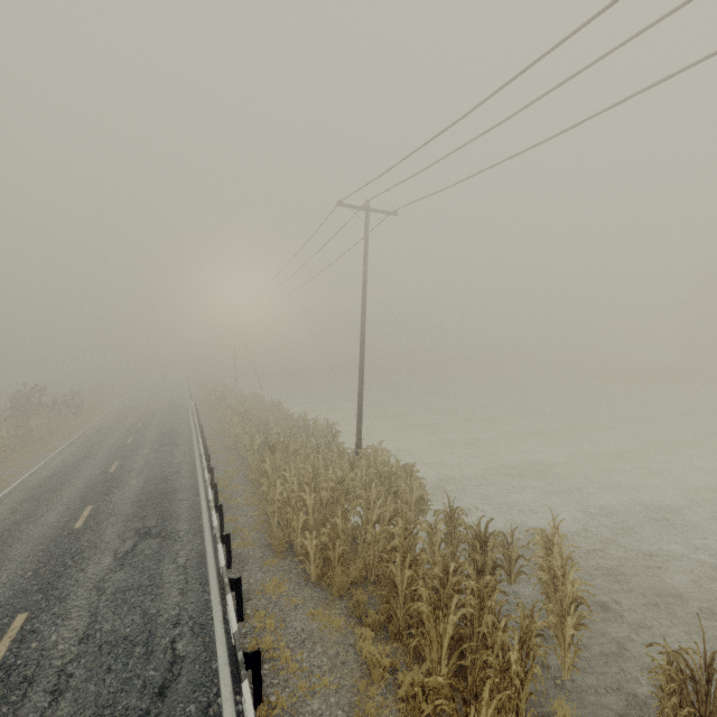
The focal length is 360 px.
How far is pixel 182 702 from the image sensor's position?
554 cm

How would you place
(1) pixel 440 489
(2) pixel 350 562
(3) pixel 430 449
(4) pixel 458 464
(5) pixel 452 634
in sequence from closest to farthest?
1. (5) pixel 452 634
2. (2) pixel 350 562
3. (1) pixel 440 489
4. (4) pixel 458 464
5. (3) pixel 430 449

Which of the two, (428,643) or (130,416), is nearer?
(428,643)

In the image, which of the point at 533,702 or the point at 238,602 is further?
the point at 238,602

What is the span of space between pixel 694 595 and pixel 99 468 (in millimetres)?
21753

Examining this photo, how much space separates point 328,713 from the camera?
5512mm

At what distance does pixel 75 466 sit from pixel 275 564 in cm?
1421

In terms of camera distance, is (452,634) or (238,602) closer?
(452,634)

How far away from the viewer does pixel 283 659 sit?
6.36 m

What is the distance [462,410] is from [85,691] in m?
31.7

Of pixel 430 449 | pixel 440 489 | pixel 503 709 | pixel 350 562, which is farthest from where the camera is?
pixel 430 449

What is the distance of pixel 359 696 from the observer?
225 inches

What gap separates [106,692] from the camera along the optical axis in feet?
18.7

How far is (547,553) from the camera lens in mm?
7695

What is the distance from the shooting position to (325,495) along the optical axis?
1058 cm

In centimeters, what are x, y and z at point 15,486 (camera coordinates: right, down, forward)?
(-1464, 547, 1529)

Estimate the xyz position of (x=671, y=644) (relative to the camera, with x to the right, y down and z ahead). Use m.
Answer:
(6.00, 5.48, 6.87)

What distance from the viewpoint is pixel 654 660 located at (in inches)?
206

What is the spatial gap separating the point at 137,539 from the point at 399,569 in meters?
8.04

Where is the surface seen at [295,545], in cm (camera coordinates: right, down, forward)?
(-173, 511, 982)

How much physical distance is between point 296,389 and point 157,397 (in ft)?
63.4
